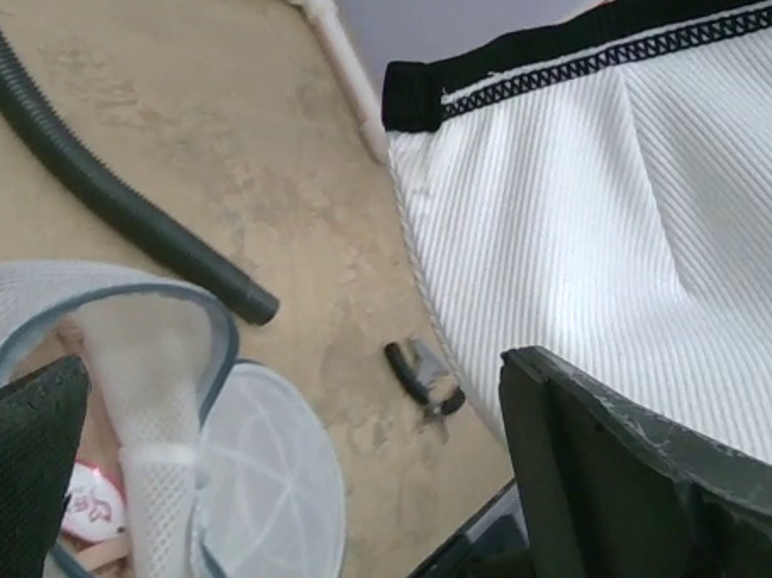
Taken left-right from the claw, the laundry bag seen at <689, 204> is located 9.1 centimeters to the right.
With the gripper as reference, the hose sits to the left.
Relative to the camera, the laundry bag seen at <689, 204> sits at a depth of 17.4 centimeters.
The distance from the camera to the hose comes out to 43.8 centimeters.
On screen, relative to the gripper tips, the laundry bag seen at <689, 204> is higher.
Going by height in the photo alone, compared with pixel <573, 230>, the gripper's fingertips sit lower.
